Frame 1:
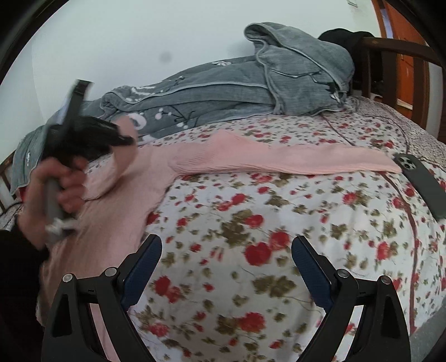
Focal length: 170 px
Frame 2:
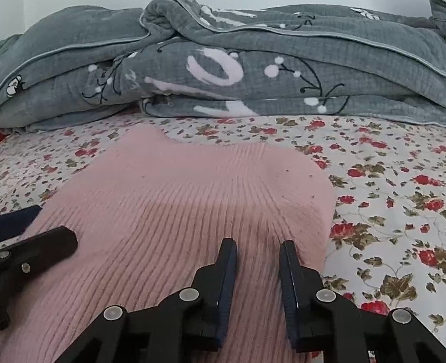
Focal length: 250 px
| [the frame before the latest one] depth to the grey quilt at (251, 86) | 43.4 cm |
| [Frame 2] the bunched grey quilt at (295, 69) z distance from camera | 35.1 cm |
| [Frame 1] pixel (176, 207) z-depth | 20.8 cm |
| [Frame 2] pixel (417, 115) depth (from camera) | 31.9 cm |
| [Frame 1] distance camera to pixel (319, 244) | 12.7 cm |
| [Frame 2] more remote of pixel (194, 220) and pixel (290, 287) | pixel (194, 220) |
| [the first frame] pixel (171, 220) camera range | 19.2 cm |
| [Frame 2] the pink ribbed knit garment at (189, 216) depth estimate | 15.3 cm |
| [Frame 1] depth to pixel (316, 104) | 40.2 cm |
